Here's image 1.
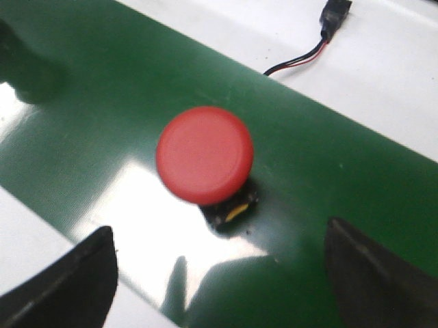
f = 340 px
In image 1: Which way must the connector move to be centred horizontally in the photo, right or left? Left
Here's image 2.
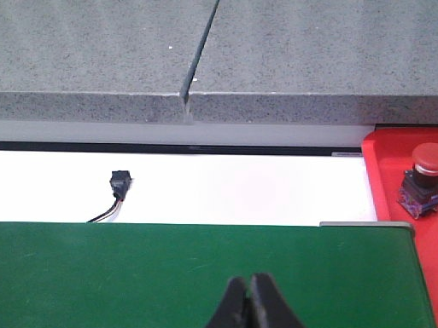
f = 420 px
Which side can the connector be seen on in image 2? Left
